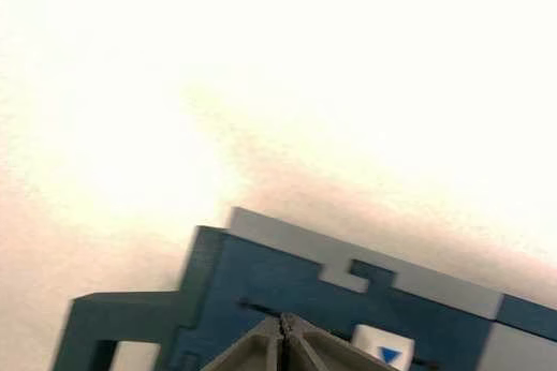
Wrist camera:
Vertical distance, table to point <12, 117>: 0.0 cm.
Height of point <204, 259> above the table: 8.6 cm.
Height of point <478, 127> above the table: 0.0 cm.
